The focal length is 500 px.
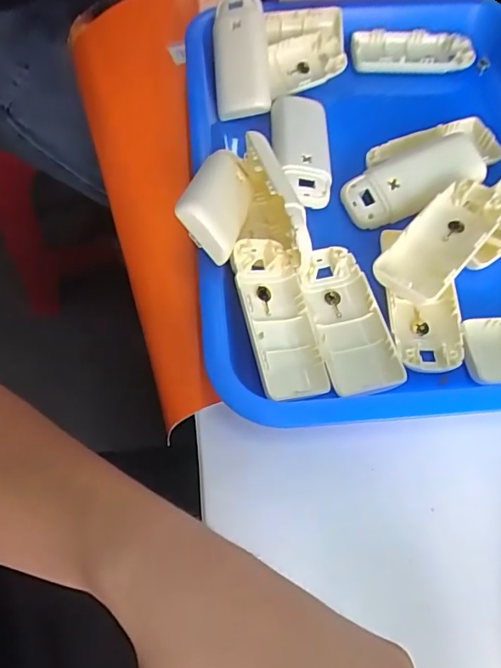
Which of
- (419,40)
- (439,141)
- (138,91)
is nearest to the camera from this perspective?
(439,141)

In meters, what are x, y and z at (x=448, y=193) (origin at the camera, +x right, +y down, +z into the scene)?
(0.139, -0.099, 0.355)

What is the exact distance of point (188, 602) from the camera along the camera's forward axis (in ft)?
0.497

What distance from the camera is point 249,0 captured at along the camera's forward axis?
0.408 m

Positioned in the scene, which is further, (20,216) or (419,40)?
(20,216)

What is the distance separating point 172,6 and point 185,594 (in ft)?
1.764

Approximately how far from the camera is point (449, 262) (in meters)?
0.327

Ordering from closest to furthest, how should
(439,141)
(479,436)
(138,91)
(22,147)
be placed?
(479,436) < (439,141) < (138,91) < (22,147)

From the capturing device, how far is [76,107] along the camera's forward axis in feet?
2.078

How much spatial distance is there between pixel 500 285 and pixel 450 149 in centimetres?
11.2

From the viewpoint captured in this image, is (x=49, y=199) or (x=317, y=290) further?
(x=49, y=199)

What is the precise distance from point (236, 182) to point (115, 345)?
1.078 m

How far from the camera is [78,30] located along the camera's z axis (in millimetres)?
513

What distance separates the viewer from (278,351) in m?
0.309

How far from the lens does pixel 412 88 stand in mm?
463

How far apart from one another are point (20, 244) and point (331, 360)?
3.486ft

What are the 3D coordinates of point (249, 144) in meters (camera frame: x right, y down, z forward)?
(-0.001, -0.128, 0.339)

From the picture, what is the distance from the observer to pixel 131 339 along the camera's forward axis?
132.7 centimetres

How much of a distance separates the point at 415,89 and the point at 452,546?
0.391 meters

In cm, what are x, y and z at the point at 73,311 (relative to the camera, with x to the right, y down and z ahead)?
(-46.2, -6.0, 128.1)

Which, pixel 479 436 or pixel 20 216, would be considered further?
pixel 20 216

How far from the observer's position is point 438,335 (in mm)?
328

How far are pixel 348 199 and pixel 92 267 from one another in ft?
3.005
